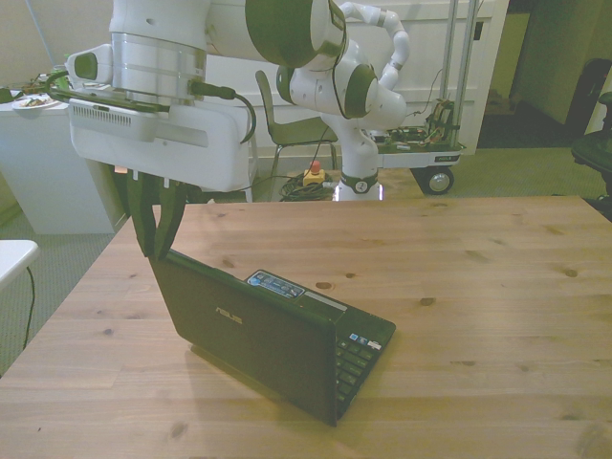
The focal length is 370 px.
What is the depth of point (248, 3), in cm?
35.6
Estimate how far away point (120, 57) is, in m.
0.33
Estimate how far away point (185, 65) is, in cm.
34.0
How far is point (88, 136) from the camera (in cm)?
39.5
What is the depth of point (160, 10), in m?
0.32
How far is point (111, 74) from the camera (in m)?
0.34
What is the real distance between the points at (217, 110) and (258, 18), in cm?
10.1
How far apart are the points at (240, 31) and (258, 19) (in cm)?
2.7
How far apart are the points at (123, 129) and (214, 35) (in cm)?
13.6
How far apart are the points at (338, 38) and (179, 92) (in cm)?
27.3
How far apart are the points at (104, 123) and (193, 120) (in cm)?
10.8
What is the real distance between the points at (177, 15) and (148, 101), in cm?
7.9
